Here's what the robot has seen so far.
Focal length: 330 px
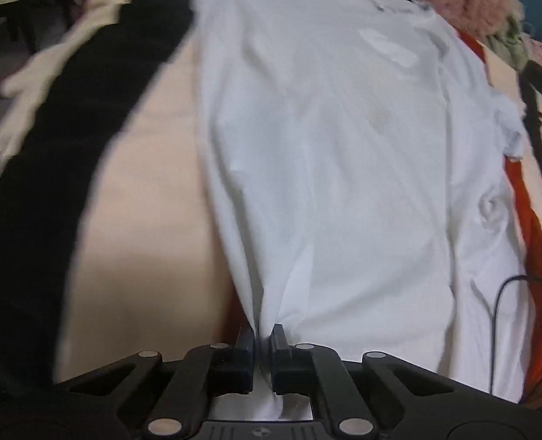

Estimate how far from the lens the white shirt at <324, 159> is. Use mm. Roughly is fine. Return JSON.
{"value_mm": 235}

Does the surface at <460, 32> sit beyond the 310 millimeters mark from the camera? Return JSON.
{"value": true}

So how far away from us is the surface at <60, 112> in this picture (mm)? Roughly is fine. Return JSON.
{"value_mm": 195}

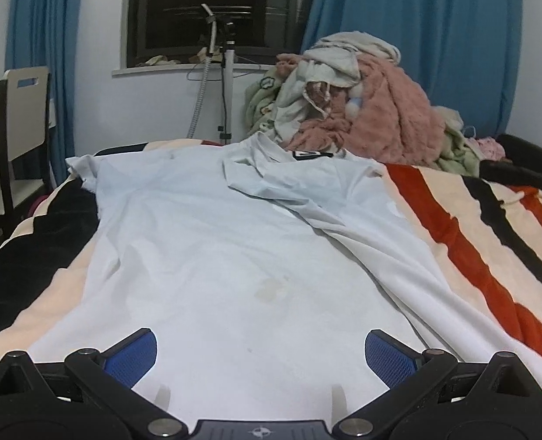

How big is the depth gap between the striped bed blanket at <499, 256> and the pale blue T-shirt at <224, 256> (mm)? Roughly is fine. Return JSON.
{"value_mm": 117}

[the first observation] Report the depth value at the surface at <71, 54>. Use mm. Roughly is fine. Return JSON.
{"value_mm": 216}

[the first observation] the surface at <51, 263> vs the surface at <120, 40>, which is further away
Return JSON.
{"value": "surface at <120, 40>"}

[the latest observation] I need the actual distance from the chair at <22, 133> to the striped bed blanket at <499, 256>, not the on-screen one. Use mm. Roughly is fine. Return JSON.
{"value_mm": 1473}

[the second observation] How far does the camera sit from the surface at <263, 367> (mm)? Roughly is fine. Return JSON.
{"value_mm": 210}

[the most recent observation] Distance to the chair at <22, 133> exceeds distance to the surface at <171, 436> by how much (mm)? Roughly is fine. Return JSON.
{"value_mm": 901}

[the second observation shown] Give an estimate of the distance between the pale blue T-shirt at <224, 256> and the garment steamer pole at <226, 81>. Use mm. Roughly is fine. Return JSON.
{"value_mm": 1188}

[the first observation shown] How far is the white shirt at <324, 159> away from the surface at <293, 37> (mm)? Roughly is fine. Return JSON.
{"value_mm": 170}

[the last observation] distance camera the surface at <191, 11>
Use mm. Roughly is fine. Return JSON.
{"value_mm": 1519}

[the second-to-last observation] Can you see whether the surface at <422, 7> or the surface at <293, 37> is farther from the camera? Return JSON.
{"value": "surface at <422, 7>"}

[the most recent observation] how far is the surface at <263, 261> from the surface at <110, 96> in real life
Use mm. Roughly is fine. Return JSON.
{"value_mm": 1678}

